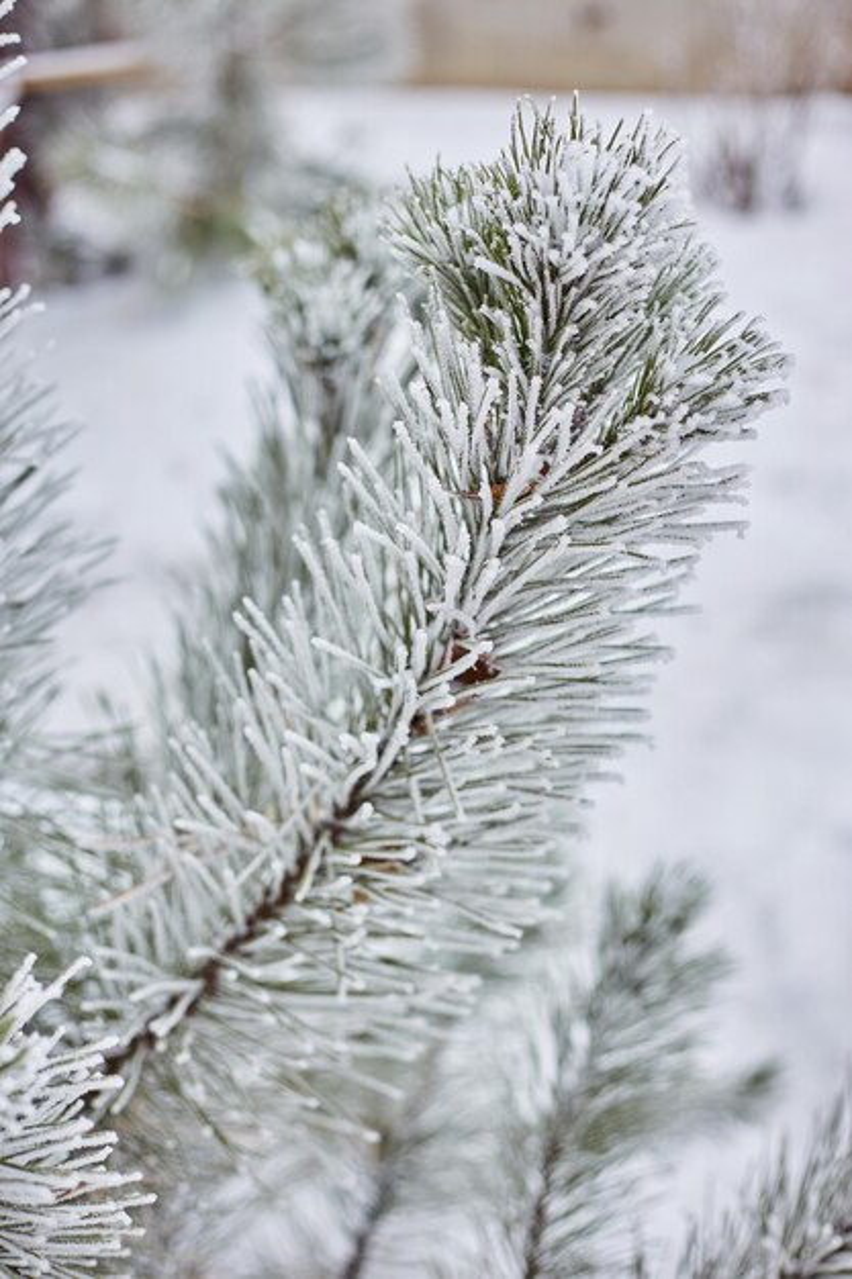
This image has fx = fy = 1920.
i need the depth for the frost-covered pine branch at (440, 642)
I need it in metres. 0.497 metres
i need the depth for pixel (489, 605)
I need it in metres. 0.491 metres
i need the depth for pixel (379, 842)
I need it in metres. 0.506 metres
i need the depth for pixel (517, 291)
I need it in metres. 0.480 metres
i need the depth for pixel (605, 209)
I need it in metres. 0.473 metres
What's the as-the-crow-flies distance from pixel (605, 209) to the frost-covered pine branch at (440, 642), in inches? 4.6 inches
